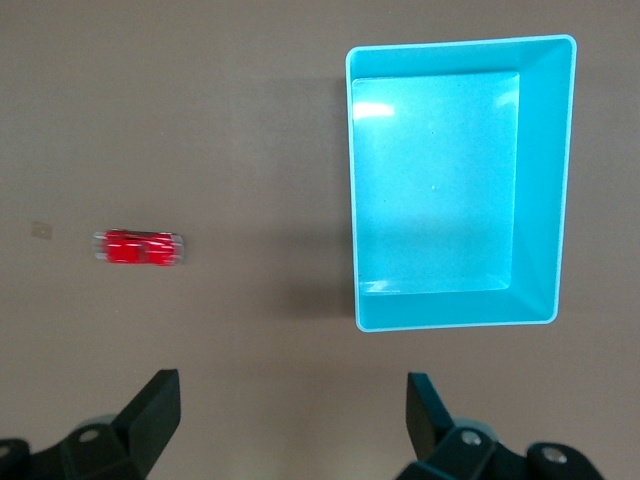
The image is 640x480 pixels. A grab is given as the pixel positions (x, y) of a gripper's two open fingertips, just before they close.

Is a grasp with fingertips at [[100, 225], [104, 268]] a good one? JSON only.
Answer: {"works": false, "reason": "slips"}

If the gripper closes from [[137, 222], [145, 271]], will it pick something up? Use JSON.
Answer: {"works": true}

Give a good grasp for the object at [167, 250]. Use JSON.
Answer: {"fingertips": [[140, 226], [141, 267]]}

